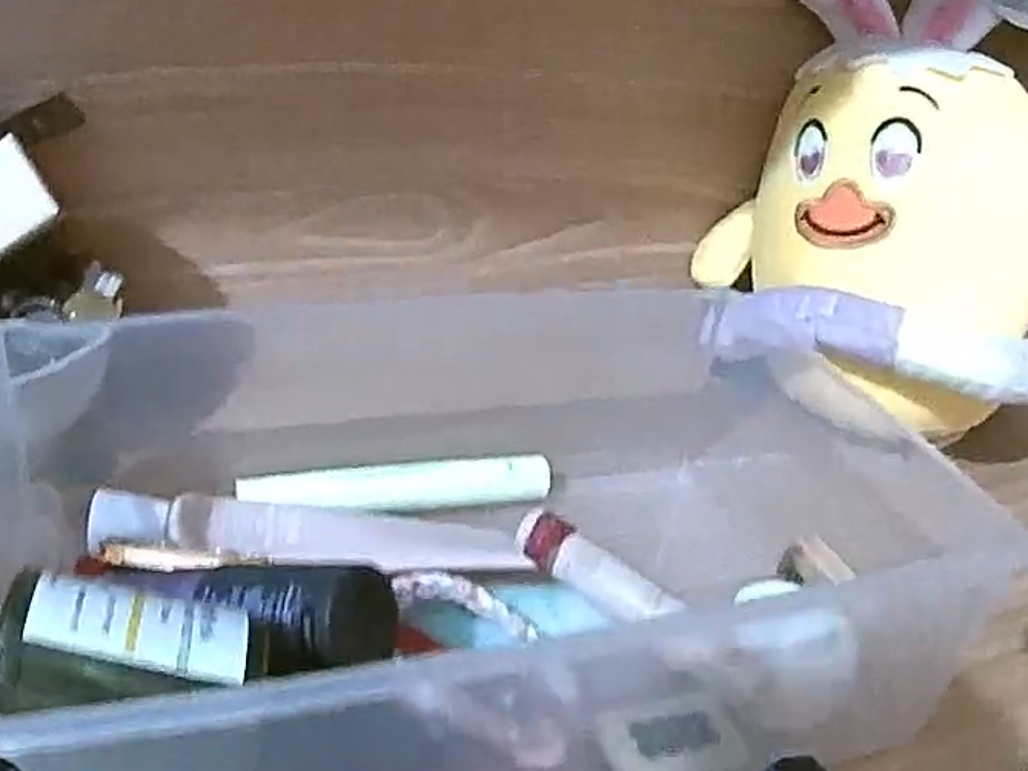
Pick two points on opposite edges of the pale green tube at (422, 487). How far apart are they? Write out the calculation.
Real size ≈ 10.4 cm
Edges: (250, 502), (551, 477)
Size in the image = √((551 − 250)² + (502 − 477)²) = 302 px
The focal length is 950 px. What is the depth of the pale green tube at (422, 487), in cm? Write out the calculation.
Distance from the camera = focal length × real size ÷ size in the image = 950 × 10.4 ÷ 302 = 32.7 cm
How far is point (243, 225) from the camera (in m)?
0.39
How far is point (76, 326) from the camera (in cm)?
26.7
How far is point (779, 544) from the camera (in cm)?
31.4
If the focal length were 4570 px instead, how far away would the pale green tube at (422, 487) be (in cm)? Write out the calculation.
Distance from the camera = focal length × real size ÷ size in the image = 4570 × 10.4 ÷ 302 = 157.4 cm
